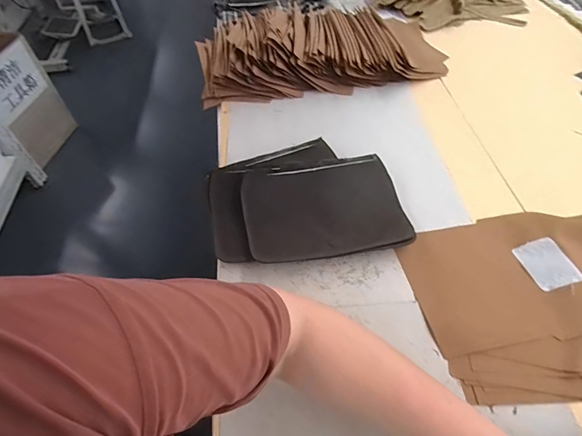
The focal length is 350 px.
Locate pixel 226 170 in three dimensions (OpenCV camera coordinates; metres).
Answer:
(-0.094, -0.070, 0.503)

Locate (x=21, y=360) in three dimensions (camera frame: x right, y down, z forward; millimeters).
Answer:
(-104, 55, 130)

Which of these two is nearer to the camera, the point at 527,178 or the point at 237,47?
the point at 527,178

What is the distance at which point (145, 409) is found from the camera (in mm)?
171

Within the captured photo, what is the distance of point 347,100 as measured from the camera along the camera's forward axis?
0.685 m

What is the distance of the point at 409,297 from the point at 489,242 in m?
0.146

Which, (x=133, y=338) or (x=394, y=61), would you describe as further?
(x=394, y=61)

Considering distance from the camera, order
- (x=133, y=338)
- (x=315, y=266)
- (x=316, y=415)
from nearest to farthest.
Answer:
(x=133, y=338) → (x=316, y=415) → (x=315, y=266)

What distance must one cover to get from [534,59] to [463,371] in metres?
0.718

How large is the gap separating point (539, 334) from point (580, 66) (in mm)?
640

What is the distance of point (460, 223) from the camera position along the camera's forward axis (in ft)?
1.669

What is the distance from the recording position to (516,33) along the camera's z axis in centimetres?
82.3

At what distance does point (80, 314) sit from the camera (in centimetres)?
15.6

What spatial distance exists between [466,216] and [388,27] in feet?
1.500

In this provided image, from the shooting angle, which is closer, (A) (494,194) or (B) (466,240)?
(B) (466,240)

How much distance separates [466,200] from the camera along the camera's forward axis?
537 mm

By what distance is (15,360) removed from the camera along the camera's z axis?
0.128 meters

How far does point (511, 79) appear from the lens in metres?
0.731

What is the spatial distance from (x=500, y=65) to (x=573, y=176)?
0.321 metres

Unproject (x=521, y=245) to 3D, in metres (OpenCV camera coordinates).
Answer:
(0.309, 0.037, 0.473)

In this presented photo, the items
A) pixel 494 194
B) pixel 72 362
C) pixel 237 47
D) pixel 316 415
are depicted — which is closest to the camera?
pixel 72 362

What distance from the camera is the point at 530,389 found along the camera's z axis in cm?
37.5

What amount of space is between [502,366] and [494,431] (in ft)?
0.427
